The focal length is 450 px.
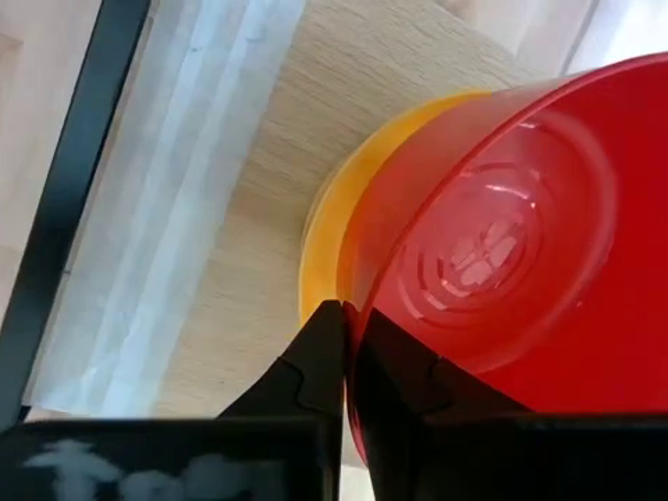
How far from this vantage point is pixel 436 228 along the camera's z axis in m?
0.139

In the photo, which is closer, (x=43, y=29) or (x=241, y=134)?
(x=241, y=134)

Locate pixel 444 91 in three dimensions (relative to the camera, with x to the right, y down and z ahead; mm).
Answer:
(44, -64, 184)

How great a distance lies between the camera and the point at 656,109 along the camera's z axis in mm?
118

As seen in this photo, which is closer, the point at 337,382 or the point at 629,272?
the point at 337,382

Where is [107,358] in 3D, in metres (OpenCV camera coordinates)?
(-0.086, 0.041, 0.167)

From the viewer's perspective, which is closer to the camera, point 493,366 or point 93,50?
point 93,50

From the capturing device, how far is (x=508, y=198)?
0.464 feet

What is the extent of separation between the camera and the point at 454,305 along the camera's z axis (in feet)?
0.493

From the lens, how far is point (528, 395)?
15.2 cm

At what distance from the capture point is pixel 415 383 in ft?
0.223

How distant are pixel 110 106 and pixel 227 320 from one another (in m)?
0.092

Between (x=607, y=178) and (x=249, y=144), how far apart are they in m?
0.118

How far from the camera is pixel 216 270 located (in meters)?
0.173

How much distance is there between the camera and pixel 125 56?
118 mm

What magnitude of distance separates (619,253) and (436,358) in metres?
0.108

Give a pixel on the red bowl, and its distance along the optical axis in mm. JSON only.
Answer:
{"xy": [522, 251], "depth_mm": 150}

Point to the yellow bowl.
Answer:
(326, 242)

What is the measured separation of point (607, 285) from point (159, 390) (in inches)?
6.63
